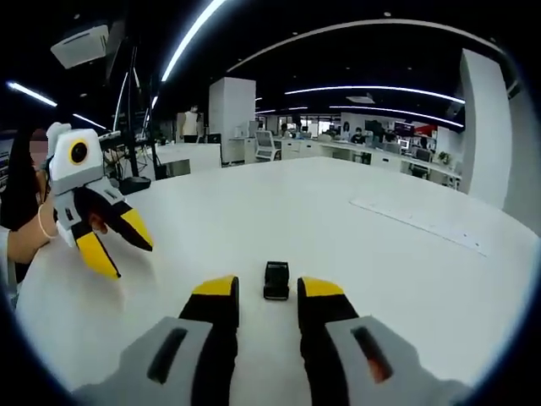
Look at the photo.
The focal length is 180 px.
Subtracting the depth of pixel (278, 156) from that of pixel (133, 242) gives -313 centimeters.
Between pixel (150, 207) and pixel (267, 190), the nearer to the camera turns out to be pixel (150, 207).
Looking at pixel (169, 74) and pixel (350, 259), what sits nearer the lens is pixel (350, 259).
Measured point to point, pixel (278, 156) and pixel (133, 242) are 327 centimeters apart.
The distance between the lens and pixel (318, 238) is 21 centimeters.
